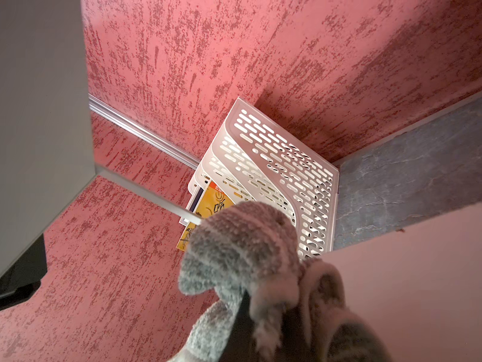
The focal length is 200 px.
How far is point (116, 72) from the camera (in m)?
0.537
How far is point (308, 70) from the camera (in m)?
0.369
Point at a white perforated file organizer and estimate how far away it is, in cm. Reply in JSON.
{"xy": [261, 165], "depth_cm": 36.0}
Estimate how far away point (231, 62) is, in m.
0.404
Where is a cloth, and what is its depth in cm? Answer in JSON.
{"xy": [241, 249], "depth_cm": 7.7}
